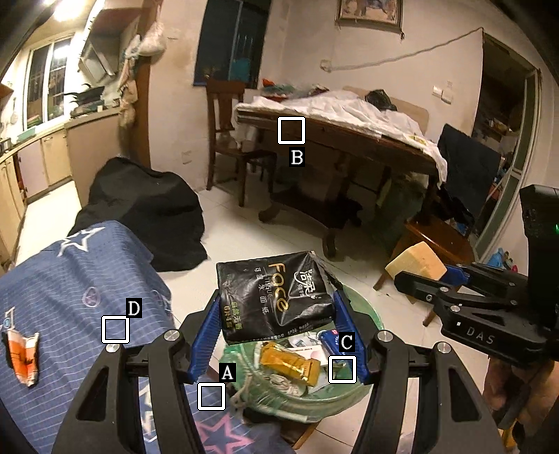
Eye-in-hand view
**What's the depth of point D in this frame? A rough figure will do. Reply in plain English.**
Its depth is about 215 mm.

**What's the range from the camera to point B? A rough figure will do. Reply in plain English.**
It's about 707 mm away.

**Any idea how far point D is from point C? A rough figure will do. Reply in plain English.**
Roughly 405 mm in a straight line.

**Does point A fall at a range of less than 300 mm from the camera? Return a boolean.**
True

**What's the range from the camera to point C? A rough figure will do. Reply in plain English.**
I'd estimate 357 mm.

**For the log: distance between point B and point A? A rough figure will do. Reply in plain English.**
That's roughly 783 mm.

